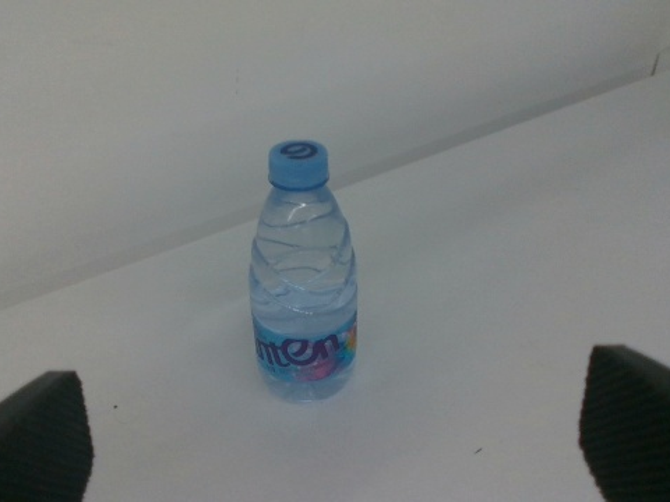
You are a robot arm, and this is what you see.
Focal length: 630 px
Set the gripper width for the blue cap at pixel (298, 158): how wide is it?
approximately 1.2 inches
